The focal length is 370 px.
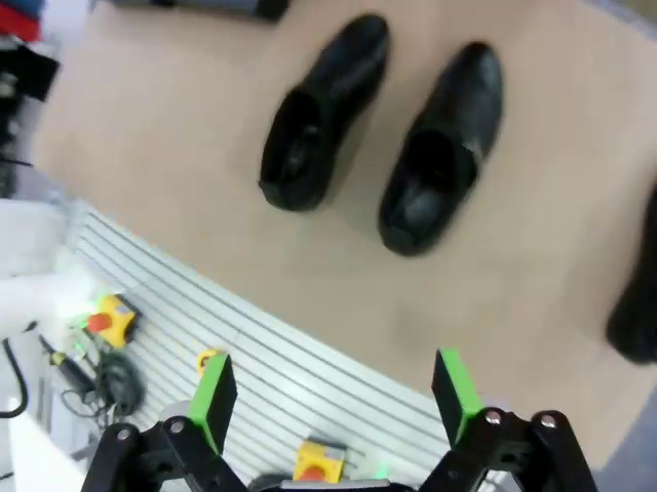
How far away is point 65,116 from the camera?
58.3cm

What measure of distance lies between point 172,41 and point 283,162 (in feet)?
1.146

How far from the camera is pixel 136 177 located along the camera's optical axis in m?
0.527

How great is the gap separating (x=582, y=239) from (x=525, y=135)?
14.1 centimetres

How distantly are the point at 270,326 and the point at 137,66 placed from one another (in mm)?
514

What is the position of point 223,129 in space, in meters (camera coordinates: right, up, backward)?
(-0.146, 0.171, -0.486)

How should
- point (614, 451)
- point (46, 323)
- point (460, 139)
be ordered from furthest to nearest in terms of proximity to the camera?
point (46, 323), point (614, 451), point (460, 139)

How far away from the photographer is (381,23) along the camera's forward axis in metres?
0.398

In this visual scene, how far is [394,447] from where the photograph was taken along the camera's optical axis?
22.24 inches

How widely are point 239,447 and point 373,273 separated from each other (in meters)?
0.468

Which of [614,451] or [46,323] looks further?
[46,323]

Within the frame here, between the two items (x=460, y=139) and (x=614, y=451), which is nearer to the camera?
(x=460, y=139)

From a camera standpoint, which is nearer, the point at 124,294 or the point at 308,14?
the point at 308,14

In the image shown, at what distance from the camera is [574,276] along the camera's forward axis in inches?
14.71

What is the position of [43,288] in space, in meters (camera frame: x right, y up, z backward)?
(-0.576, -0.072, -0.599)

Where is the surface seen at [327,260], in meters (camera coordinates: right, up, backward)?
(0.000, -0.010, -0.451)

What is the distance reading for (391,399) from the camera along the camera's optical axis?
0.567 m

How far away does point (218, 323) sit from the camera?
64.8 centimetres

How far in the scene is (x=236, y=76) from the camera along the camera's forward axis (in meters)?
0.481

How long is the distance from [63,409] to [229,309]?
0.664 m

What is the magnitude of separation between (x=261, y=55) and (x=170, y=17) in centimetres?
22.2

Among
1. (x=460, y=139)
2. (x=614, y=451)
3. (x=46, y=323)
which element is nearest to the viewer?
(x=460, y=139)

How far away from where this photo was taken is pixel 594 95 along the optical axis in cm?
35.7
